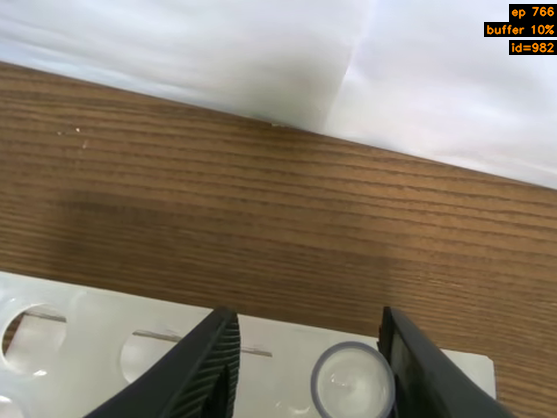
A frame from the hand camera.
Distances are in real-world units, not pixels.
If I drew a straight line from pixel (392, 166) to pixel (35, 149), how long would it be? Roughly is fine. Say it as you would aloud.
Two hundred seventeen millimetres.
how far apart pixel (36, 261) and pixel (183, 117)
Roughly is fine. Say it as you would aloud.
One hundred fifteen millimetres.
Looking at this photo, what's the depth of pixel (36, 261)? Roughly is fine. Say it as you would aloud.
Two hundred three millimetres.
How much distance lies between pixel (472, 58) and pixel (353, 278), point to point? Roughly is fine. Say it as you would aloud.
One hundred thirty millimetres.
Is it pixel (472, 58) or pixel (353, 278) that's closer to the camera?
Pixel (472, 58).
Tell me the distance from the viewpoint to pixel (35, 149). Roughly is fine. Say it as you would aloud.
Two hundred twenty-nine millimetres.
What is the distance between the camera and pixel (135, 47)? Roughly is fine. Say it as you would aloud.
Two hundred twenty millimetres.
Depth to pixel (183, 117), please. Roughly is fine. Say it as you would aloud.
Two hundred forty-seven millimetres.
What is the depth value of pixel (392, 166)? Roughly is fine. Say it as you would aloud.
Two hundred forty-nine millimetres.
